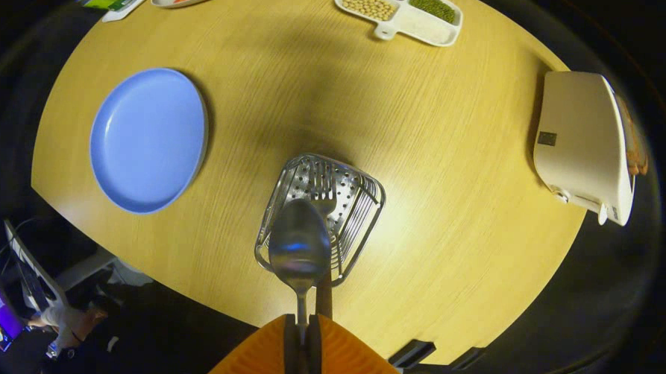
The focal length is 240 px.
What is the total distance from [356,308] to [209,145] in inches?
11.99

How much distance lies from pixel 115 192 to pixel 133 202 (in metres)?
0.040

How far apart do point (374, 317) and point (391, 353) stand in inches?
4.14

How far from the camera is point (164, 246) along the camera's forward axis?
27.6 centimetres

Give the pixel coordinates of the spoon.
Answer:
[299,247]

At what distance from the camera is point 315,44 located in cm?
24.9

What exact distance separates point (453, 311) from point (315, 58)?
1.418 ft

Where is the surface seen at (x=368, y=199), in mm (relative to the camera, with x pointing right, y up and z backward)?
(38, -14, -262)

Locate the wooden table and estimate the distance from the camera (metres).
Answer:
(455, 192), 0.270 metres

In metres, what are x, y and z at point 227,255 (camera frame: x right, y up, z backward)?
(-0.134, -0.096, -0.276)

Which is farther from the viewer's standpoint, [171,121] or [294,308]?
[294,308]

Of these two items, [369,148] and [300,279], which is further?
[369,148]

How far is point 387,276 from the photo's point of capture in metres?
0.281

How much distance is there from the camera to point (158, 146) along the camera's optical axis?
256mm

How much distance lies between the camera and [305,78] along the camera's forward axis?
0.837 ft

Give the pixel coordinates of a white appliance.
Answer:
[582, 145]

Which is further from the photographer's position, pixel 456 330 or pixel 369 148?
pixel 456 330

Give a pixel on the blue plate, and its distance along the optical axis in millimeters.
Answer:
(148, 139), 253 millimeters

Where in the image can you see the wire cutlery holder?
(346, 206)

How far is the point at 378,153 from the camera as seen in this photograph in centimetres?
26.5

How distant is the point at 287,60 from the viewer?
0.825 ft

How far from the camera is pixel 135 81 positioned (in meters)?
0.218
